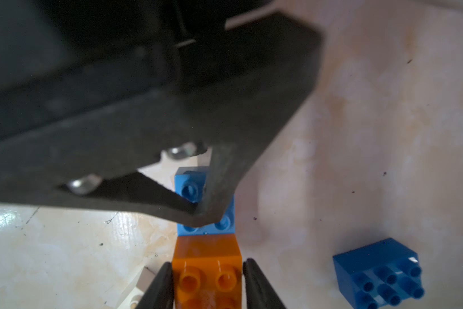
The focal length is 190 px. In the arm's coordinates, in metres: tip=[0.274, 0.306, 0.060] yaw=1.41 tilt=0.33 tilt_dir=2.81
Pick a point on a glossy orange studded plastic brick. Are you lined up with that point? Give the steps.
Glossy orange studded plastic brick: pixel (209, 297)
Spot straight below the gripper: (210, 273)
Offset right in the picture ≈ -0.001 m
Offset up in the picture ≈ -0.005 m
Picture right, in the arm's axes = (cos(yaw), sin(yaw)) = (cos(1.41), sin(1.41)) = (0.160, 0.987)
Picture up, in the arm's axes = (-sin(yaw), cos(yaw)) = (-0.987, 0.160)
Move = offset right × picture right + offset up × picture up = -0.001 × (0.160, 0.987) + (-0.005) × (-0.987, 0.160) = (0.005, -0.002) m
Target = tip + move = (0.274, 0.306) + (0.005, -0.002) = (0.279, 0.304) m
Length of the move = √(0.005² + (-0.002)²) = 0.005 m
Lined up (within 0.02 m)? 0.005 < 0.02, so yes
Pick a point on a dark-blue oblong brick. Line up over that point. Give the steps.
Dark-blue oblong brick: pixel (378, 272)
Spot straight below the gripper: (210, 273)
Offset right in the picture ≈ 0.122 m
Offset up in the picture ≈ -0.025 m
Picture right, in the arm's axes = (cos(yaw), sin(yaw)) = (cos(1.41), sin(1.41)) = (0.160, 0.987)
Picture up, in the arm's axes = (-sin(yaw), cos(yaw)) = (-0.987, 0.160)
Move = offset right × picture right + offset up × picture up = 0.122 × (0.160, 0.987) + (-0.025) × (-0.987, 0.160) = (0.044, 0.116) m
Target = tip + move = (0.274, 0.306) + (0.044, 0.116) = (0.318, 0.422) m
Length of the move = √(0.044² + 0.116²) = 0.124 m
Lined up already (within 0.02 m)? 0.124 ≥ 0.02, so no
